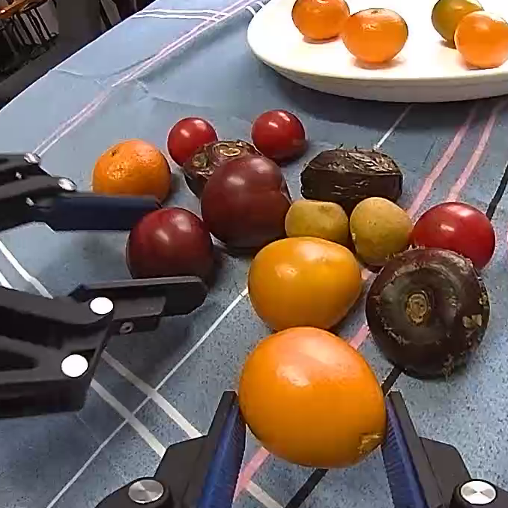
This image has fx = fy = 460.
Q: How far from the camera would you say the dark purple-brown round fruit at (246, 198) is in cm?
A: Depth: 18.8 cm.
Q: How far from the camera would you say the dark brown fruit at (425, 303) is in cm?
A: Depth: 15.0 cm.
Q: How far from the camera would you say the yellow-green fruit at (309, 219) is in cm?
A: Depth: 18.3 cm.
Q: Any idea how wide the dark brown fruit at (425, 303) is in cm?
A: I'd estimate 4.1 cm.
